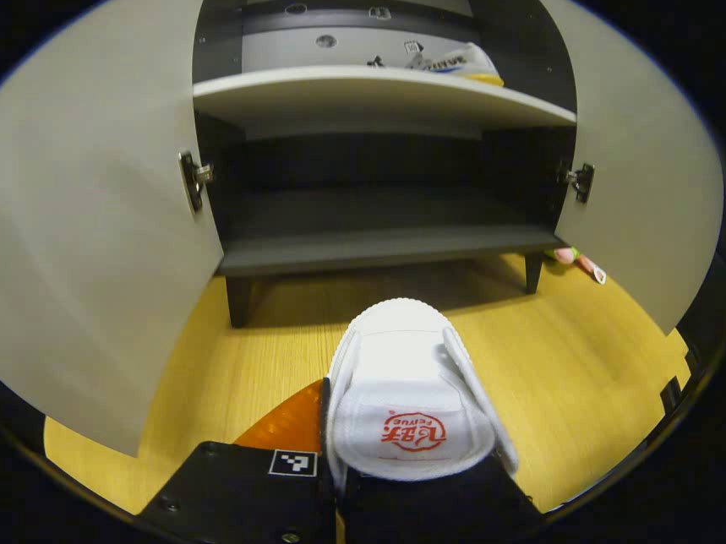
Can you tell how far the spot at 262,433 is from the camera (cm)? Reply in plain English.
In camera coordinates, the spot at 262,433 has a depth of 9.0 cm.
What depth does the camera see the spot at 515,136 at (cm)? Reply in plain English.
The z-distance from the camera to the spot at 515,136 is 34.1 cm.
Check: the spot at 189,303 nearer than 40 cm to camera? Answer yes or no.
yes
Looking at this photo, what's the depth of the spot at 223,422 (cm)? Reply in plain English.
The distance from the camera to the spot at 223,422 is 20.4 cm.
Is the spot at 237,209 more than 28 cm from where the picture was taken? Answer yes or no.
yes
